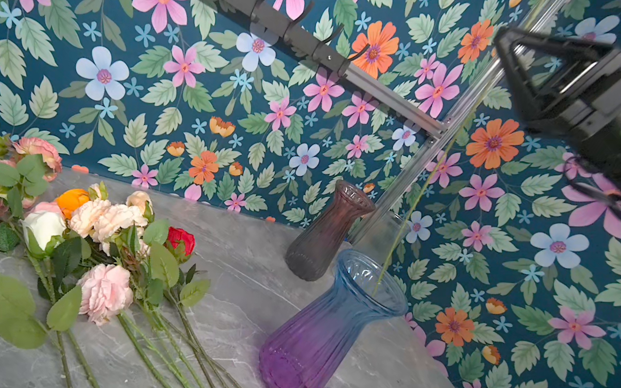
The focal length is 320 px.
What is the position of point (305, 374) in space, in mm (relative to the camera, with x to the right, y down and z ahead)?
(-8, 233, 422)

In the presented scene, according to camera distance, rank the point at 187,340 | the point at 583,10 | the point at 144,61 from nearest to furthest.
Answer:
1. the point at 187,340
2. the point at 144,61
3. the point at 583,10

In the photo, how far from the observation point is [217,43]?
60.8 cm

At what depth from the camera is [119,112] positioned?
574 mm

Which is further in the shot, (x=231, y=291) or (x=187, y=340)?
(x=231, y=291)

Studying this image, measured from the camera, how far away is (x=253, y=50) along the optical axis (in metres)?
0.648

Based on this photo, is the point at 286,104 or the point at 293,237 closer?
the point at 286,104

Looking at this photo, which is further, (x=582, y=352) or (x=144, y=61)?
(x=582, y=352)

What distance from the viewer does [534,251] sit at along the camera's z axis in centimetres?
81.4

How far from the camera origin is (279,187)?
0.872 m

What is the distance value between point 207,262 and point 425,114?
67.4 cm

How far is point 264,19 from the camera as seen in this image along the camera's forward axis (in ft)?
1.932

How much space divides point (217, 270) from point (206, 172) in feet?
0.833

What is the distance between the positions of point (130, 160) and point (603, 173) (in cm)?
70.5

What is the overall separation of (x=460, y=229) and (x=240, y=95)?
65.7cm

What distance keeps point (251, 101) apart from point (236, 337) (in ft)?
1.529

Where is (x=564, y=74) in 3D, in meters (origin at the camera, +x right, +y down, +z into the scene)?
(0.213, -0.094, 0.344)

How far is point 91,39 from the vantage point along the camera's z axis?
497 mm

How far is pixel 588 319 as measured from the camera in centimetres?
72.8

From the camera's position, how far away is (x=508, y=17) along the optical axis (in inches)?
35.69

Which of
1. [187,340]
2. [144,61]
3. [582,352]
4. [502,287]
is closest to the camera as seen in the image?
[187,340]

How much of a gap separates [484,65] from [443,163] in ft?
0.784

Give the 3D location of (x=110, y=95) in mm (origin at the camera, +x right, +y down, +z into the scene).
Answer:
(-381, -179, 552)
